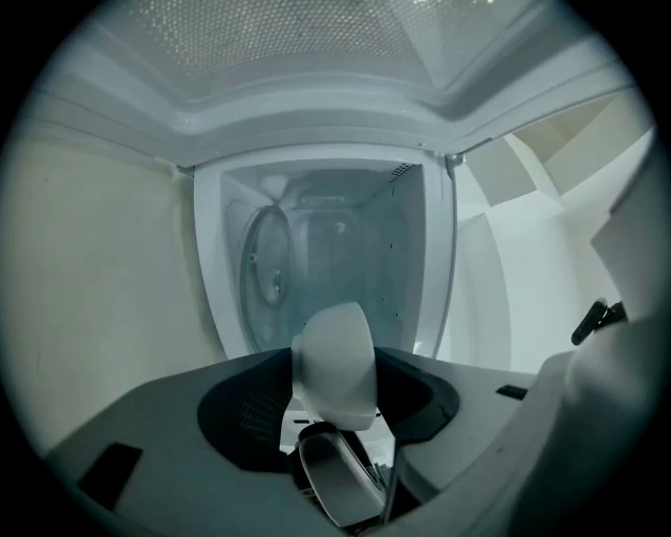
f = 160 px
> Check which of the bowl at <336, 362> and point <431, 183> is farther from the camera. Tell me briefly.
The more distant is point <431, 183>.
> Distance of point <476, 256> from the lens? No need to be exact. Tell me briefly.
The camera is 48 centimetres from point <476, 256>.
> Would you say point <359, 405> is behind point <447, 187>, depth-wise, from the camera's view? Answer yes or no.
no
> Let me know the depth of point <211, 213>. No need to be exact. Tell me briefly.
Point <211, 213> sits about 11 centimetres away.
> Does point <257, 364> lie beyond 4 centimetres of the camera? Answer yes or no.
yes
